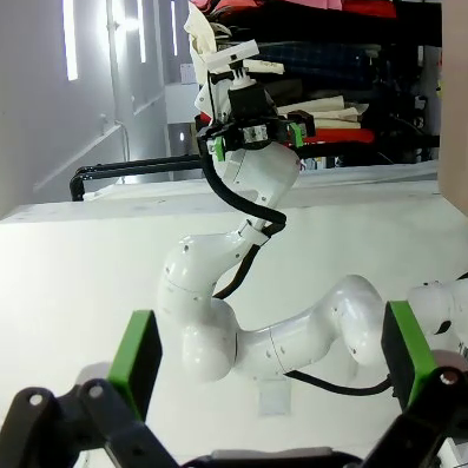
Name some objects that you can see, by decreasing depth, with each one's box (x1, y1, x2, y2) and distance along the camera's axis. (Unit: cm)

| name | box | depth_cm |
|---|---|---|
| red garment | [304, 128, 375, 144] | 190.7 |
| black garment | [253, 74, 304, 106] | 181.0 |

